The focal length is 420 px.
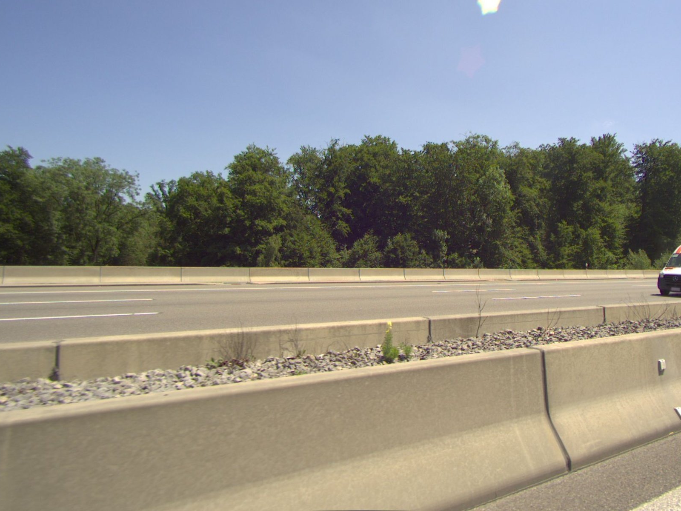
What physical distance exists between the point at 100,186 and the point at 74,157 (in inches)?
320

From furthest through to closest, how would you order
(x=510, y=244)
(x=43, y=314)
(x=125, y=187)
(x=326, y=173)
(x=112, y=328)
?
1. (x=125, y=187)
2. (x=326, y=173)
3. (x=510, y=244)
4. (x=43, y=314)
5. (x=112, y=328)

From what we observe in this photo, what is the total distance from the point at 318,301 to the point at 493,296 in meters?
7.17

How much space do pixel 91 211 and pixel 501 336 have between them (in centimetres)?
7655

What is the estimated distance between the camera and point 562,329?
17.4 feet

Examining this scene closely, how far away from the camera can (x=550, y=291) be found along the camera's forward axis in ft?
62.1

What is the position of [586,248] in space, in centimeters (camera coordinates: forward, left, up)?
(7613, -4625, 117)

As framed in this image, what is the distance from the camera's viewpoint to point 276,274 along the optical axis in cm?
2429

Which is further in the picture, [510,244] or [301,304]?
[510,244]

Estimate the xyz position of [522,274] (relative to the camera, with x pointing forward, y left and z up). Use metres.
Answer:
(33.42, -14.95, -1.53)

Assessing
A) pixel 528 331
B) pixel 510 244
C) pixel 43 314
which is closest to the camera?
pixel 528 331

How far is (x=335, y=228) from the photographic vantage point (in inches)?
2867

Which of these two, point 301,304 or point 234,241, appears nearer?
point 301,304

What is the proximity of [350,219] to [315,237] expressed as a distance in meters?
12.0

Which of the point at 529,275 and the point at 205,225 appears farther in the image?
the point at 205,225

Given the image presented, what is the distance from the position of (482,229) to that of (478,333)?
219 feet

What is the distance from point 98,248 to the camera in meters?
76.4

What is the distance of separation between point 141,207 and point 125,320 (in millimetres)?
78316

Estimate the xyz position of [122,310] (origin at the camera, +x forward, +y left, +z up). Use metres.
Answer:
(10.83, 5.43, -1.31)

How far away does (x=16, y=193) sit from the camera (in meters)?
67.3

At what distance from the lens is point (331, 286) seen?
19.7 meters

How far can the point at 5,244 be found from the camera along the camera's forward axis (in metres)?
65.9

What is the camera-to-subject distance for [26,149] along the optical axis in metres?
68.9
